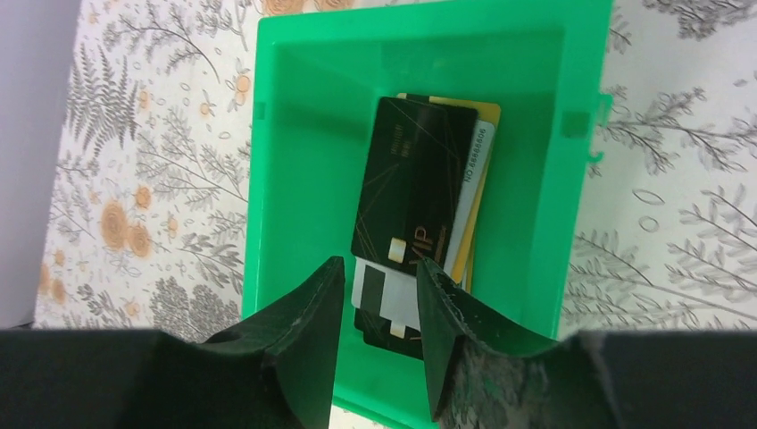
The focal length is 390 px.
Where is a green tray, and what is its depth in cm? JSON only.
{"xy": [511, 54], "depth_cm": 12.4}
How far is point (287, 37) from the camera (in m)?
0.14
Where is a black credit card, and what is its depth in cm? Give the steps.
Pixel: (419, 149)
Edge pixels: (392, 268), (429, 103)
Size in the image = √((429 - 392)² + (268 - 103)²) = 169 px
Actual size ≈ 8.4 cm
Distance from the camera = focal length × actual size / size in the image = 390 × 8.4 / 169 = 19.4 cm
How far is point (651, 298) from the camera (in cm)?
16.0
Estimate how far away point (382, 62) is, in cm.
15.3
